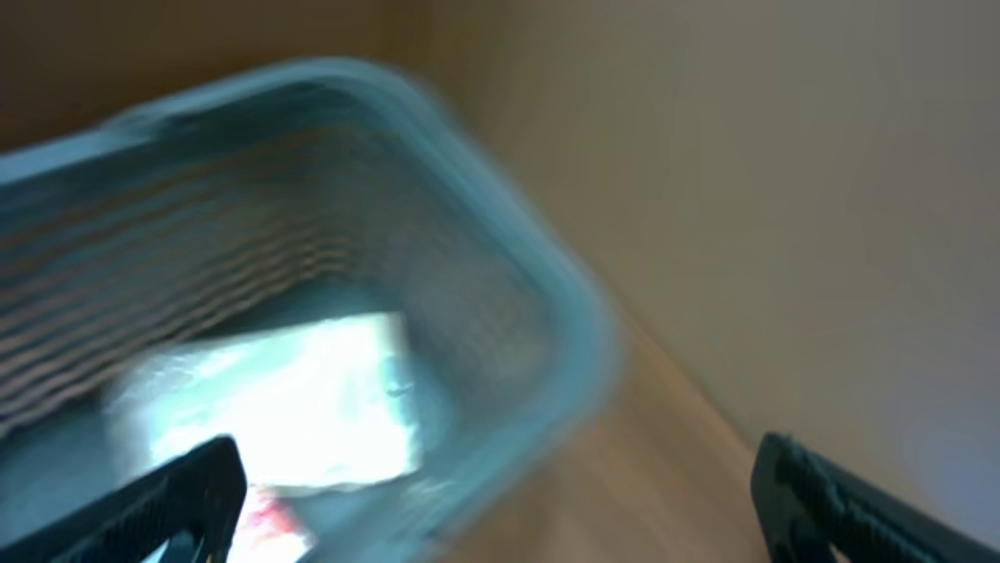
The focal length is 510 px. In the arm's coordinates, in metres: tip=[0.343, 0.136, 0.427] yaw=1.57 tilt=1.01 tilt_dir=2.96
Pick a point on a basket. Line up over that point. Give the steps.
Basket: pixel (278, 200)
Spot straight below the gripper: (396, 528)
Offset right in the picture ~ -0.110 m
Offset up in the picture ~ 0.240 m
Picture right, in the arm's axes = (cos(yaw), sin(yaw)) = (cos(1.57), sin(1.57)) = (0.001, 1.000)
Picture up, in the arm's axes = (-sin(yaw), cos(yaw)) = (-1.000, 0.001)
Move = offset right * picture right + offset up * picture up = -0.110 * (0.001, 1.000) + 0.240 * (-1.000, 0.001) = (-0.240, -0.110) m
New position = tip + move = (0.343, 0.136) + (-0.240, -0.110) = (0.103, 0.026) m
Distance to move = sqrt((-0.240)**2 + (-0.110)**2) = 0.264 m
Lined up before moving (within 0.02 m)? 0.264 >= 0.02, so no
